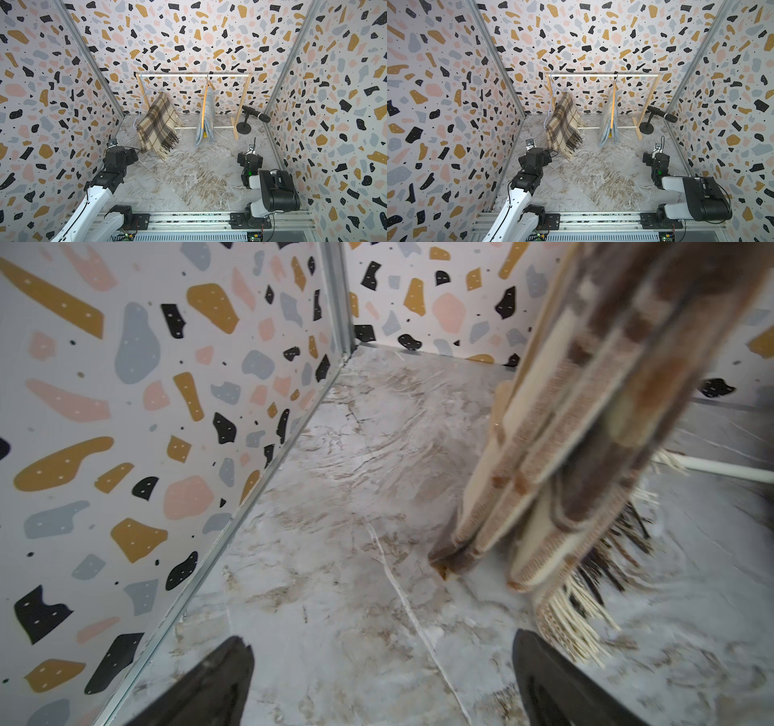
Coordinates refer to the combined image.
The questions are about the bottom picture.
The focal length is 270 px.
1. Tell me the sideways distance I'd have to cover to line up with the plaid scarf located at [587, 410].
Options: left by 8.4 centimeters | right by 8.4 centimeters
right by 8.4 centimeters
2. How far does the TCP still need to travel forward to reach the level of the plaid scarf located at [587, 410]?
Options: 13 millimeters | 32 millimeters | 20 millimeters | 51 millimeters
51 millimeters
